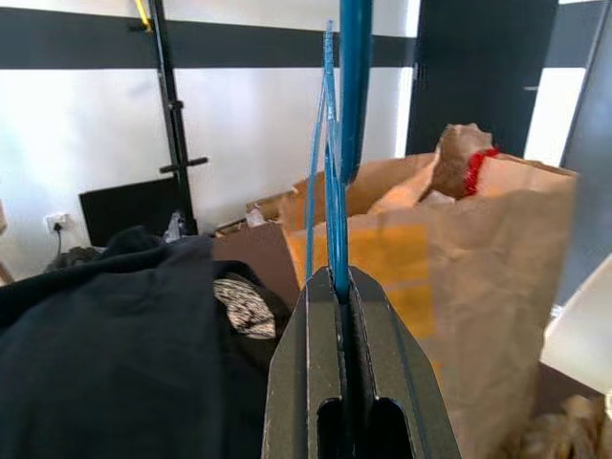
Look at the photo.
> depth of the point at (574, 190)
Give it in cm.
25 cm
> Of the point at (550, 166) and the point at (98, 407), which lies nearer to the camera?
the point at (98, 407)
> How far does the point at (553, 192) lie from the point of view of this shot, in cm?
24 cm
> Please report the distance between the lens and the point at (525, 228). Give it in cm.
24 cm
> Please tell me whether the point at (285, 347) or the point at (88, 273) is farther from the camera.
the point at (88, 273)
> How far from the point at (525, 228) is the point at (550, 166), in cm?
6 cm
